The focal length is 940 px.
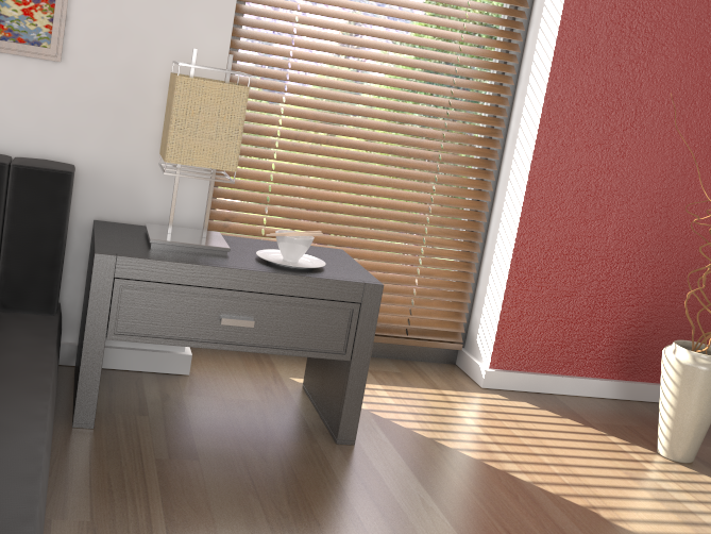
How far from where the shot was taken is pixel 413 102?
3.06m

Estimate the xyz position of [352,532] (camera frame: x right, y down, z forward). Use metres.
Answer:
(-0.01, 0.54, 1.96)

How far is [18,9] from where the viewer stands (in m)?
2.36

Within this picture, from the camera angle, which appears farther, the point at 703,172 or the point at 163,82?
the point at 703,172

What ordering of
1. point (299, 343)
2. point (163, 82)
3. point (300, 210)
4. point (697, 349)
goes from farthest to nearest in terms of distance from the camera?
point (300, 210), point (697, 349), point (163, 82), point (299, 343)

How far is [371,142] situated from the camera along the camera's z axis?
3049mm

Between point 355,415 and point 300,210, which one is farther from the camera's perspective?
point 300,210

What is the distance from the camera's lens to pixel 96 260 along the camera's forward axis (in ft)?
6.97

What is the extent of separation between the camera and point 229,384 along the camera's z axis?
2.68 meters

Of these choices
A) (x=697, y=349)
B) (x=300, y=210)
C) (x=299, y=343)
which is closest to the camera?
(x=299, y=343)

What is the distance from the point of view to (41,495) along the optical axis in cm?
151

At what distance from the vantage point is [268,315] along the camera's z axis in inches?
89.6

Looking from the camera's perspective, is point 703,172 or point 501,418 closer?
point 501,418

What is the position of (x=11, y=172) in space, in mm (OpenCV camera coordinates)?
(-846, -231, 2276)

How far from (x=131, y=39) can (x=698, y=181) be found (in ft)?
6.16

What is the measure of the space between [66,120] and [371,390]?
1181 millimetres

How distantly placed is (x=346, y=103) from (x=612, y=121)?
0.84m

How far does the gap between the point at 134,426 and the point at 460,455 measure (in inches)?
33.0

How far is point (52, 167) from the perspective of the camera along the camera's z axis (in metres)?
2.31

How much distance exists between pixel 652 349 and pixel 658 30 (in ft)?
3.46

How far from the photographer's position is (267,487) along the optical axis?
209cm

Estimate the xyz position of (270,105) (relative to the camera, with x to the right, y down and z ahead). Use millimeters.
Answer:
(-262, -497, 2884)

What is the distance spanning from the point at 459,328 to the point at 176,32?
1.39 meters
